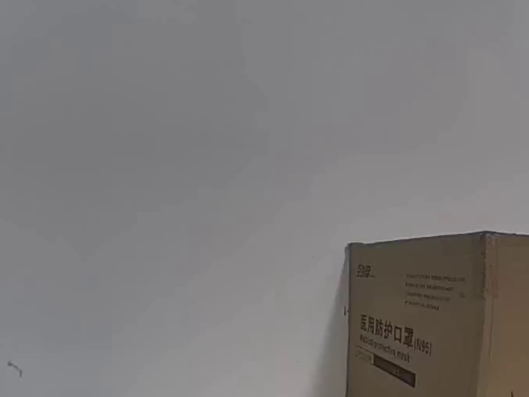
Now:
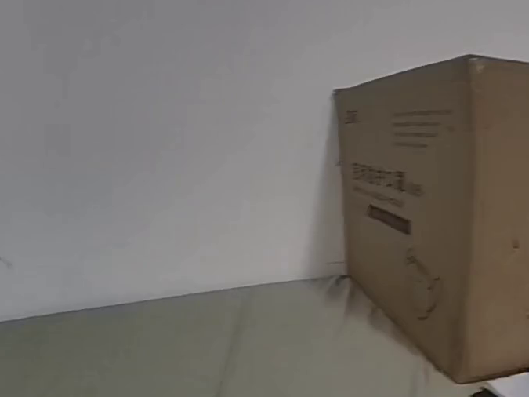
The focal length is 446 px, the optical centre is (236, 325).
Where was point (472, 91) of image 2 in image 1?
[486, 264]
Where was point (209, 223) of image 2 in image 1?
[220, 360]
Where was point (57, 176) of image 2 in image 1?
[81, 296]
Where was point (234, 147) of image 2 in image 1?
[251, 290]
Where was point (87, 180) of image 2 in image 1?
[109, 304]
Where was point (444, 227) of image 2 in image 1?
[449, 382]
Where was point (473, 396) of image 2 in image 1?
out of view
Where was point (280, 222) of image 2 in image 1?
[287, 365]
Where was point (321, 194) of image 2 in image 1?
[327, 340]
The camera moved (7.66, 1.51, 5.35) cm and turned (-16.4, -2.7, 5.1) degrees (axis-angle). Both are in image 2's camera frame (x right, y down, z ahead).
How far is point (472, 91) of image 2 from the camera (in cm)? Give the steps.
In image 1: (486, 264)
Lens distortion: too large to triangulate
Depth by eye ≈ 48.3 cm
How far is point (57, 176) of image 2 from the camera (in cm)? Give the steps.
In image 1: (81, 296)
Lens distortion: too large to triangulate
Depth by eye ≈ 102.6 cm
